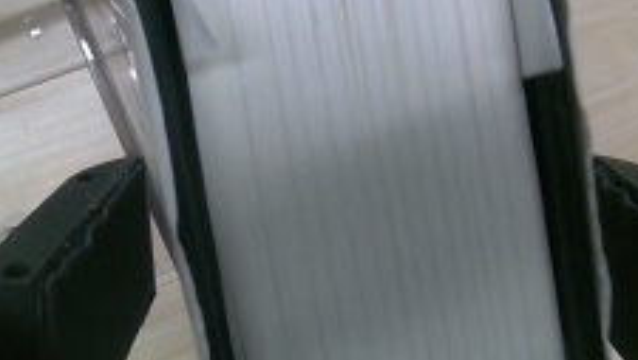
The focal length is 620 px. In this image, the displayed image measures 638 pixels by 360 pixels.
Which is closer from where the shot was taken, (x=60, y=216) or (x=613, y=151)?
(x=60, y=216)

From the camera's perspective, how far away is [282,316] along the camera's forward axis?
0.091 m

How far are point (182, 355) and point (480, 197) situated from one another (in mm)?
208

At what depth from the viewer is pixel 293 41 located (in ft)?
0.288

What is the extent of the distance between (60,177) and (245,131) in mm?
198

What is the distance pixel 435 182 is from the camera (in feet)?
0.303

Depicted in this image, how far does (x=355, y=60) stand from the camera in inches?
3.52

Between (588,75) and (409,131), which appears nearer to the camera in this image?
(409,131)

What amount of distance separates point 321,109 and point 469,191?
25mm

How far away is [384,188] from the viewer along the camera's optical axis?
91 mm

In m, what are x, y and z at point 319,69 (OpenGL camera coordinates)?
(0.000, 0.016, -0.089)

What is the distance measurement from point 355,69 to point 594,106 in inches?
9.27

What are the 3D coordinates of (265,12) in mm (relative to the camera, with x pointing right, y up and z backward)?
(-8, 24, -87)

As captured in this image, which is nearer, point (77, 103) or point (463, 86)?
point (463, 86)

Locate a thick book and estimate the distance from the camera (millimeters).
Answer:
[370,100], 90 millimeters

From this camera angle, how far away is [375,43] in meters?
0.090

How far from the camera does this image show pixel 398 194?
92mm

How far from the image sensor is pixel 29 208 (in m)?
0.258
